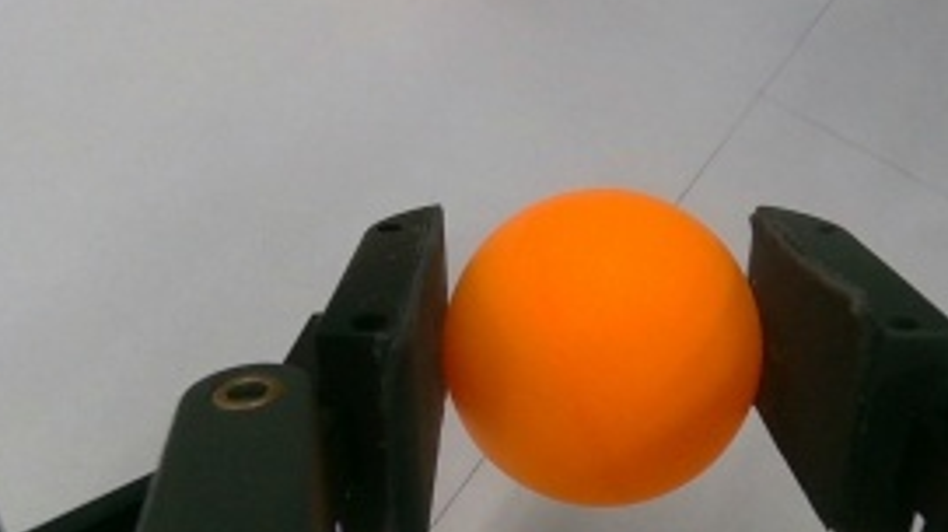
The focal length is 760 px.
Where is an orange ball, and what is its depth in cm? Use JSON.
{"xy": [603, 323], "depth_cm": 8.5}
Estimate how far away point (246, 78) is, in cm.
20.6
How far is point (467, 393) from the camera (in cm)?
9.5
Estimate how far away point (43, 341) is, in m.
0.164
